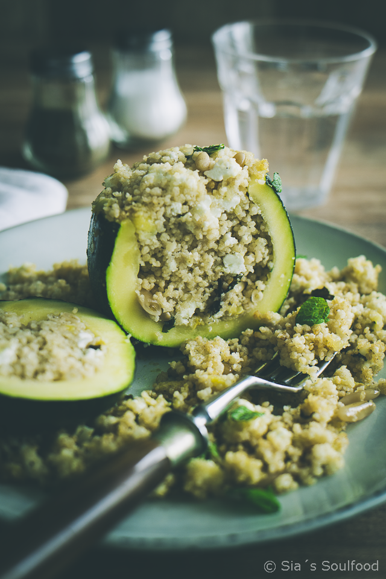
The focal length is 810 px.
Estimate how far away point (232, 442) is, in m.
0.28
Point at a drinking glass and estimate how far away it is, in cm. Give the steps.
Location: (292, 96)
Endpoints: (281, 20), (306, 207)
Size in pixels = √((306 - 281)² + (207 - 20)²) = 189 px
Physical size ≈ 10.8 cm
Distance from the camera = focal length · physical size / size in pixels = 810 · 10.8 / 189 = 46.3 cm
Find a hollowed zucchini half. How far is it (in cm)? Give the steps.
Location: (125, 270)
Endpoints: (93, 286), (294, 261)
Size in pixels = √((294 - 93)² + (286 - 261)²) = 203 px
Physical size ≈ 8.0 cm
Distance from the camera = focal length · physical size / size in pixels = 810 · 8.0 / 203 = 31.9 cm
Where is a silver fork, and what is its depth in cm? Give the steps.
Location: (253, 380)
Endpoints: (192, 417), (335, 351)
Size in pixels = √((335 - 192)² + (417 - 351)²) = 157 px
Physical size ≈ 5.8 cm
Distance from the camera = focal length · physical size / size in pixels = 810 · 5.8 / 157 = 29.9 cm
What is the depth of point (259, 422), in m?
0.28
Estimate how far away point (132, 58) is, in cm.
49.3
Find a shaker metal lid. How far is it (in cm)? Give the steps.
Location: (61, 62)
Endpoints: (30, 60), (92, 64)
Size in pixels = √((92 - 30)² + (64 - 60)²) = 62 px
Physical size ≈ 3.4 cm
Distance from the camera = focal length · physical size / size in pixels = 810 · 3.4 / 62 = 44.4 cm
